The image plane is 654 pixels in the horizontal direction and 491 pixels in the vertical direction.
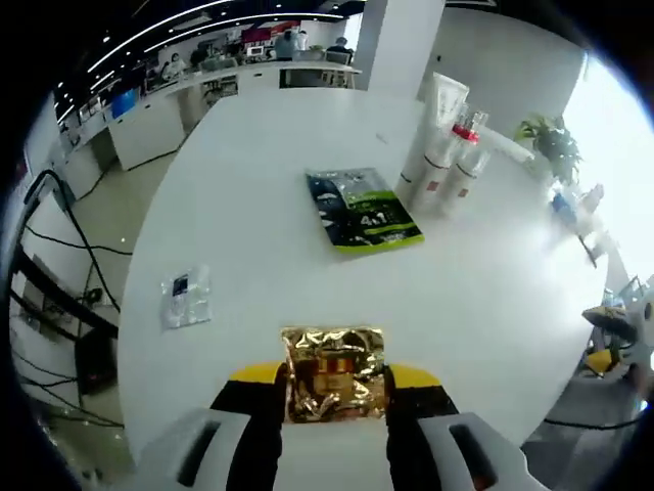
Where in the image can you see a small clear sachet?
(186,297)

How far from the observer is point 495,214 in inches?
12.96

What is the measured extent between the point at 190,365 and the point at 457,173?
0.360 meters

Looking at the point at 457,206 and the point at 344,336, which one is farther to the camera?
the point at 457,206

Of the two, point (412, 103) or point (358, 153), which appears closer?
point (358, 153)

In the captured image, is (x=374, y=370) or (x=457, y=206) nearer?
(x=374, y=370)

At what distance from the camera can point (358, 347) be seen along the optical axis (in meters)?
0.120

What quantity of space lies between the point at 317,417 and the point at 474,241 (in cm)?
30.2

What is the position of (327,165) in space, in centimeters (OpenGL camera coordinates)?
(-1.5, 16.3, -31.9)

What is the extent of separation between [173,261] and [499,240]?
1.552 feet

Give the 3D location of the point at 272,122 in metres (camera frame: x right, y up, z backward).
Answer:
(-0.152, 0.341, -0.409)

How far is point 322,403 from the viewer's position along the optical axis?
106 mm

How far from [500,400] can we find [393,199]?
0.954ft

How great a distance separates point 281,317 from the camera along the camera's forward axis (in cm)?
18.6

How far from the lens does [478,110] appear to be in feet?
0.565

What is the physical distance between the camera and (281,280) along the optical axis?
0.673 feet

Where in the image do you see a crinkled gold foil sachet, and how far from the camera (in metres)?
(333, 373), 0.113 metres

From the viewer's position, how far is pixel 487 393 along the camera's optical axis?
16.1cm

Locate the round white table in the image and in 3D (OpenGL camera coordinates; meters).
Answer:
(306, 276), at (-0.030, -0.009, -0.210)

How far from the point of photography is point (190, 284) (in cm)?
18.8
